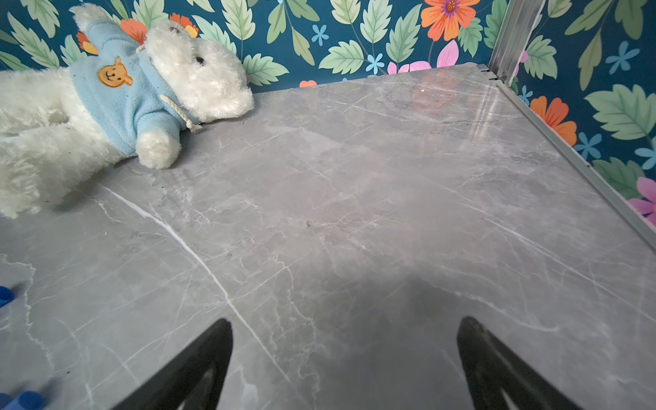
- the depth at the spot at 438,63? Measure in centimeters.
- Roughly 39.8 centimetres from the viewpoint.
- Q: distance between the spot at 105,73 and the spot at 245,235? Measure in centimeters.
- Somewhere around 24.6 centimetres.
- The spot at 450,377 or the spot at 156,42, farther from camera?
- The spot at 156,42, by depth.
- Camera-to-spot at 269,229 range? Measure in centimeters.
- Somewhere near 21.7 centimetres.
- Say which is more distant from the camera: the spot at 105,73 or the spot at 90,278.
- The spot at 105,73, it's more distant.
- In this picture, how far from the camera is the spot at 245,235? Measure in centimeters.
- 21.6 centimetres.
